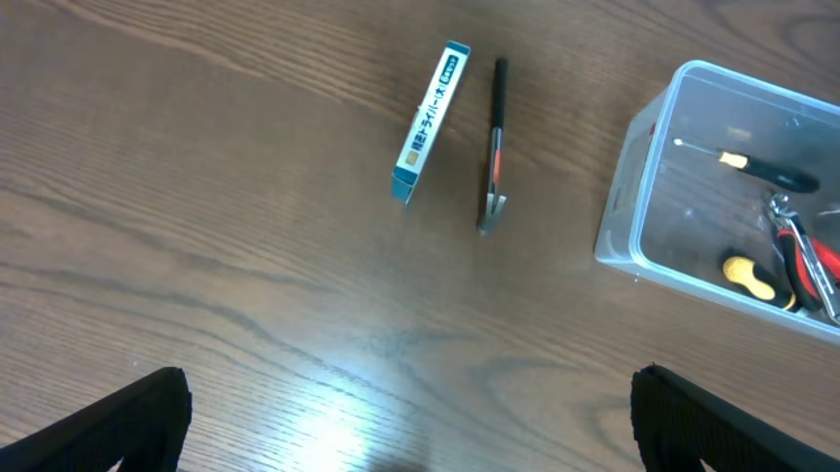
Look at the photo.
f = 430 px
The range from the camera to the container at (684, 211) is 44 centimetres.
The side of the gripper that the container is on is the right.
